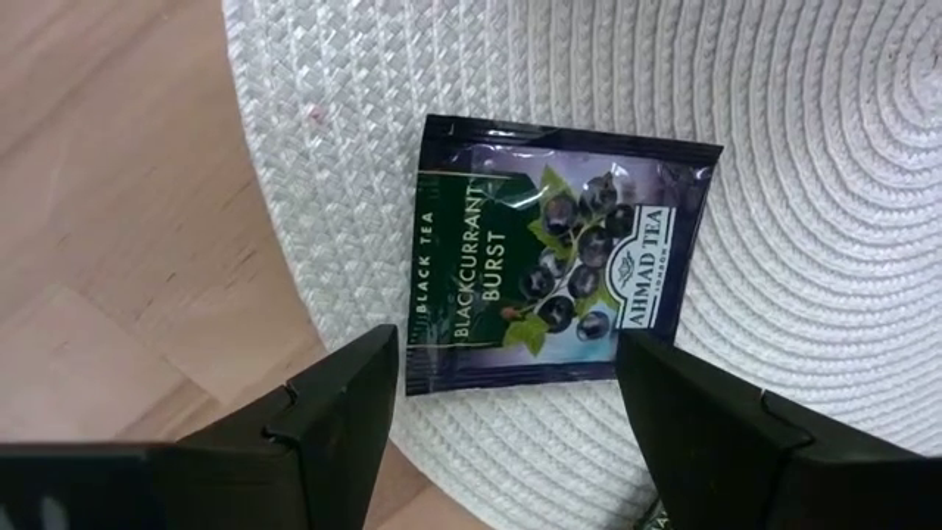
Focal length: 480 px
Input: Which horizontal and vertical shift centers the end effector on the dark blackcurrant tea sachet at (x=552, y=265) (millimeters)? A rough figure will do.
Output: To line the gripper up with the dark blackcurrant tea sachet at (x=552, y=265), it should move 8 mm right and 17 mm up.
